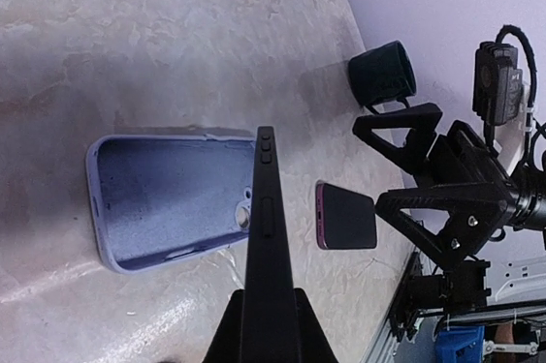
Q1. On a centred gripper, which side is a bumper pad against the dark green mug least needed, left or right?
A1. left

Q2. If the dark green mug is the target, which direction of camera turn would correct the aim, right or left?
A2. right

